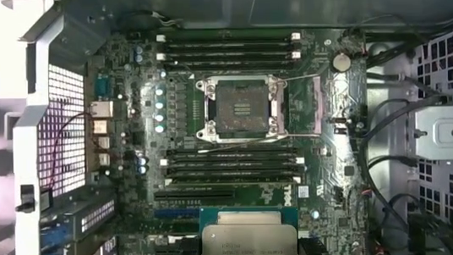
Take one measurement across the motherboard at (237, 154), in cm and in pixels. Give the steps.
Real span: about 29.5 cm
Edges: (90, 158), (355, 152)
Span in pixels = sqrt((355 - 90)^2 + (158 - 152)^2) = 265 px
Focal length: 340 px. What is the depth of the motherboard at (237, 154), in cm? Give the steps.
Distance from the camera = focal length * real span / span in pixels = 340 * 29.5 / 265 = 37.8 cm
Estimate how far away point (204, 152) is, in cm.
37.9
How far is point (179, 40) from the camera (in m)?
0.38
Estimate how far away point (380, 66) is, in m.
0.40
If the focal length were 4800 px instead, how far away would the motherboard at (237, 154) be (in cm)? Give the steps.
Distance from the camera = focal length * real span / span in pixels = 4800 * 29.5 / 265 = 534.3 cm
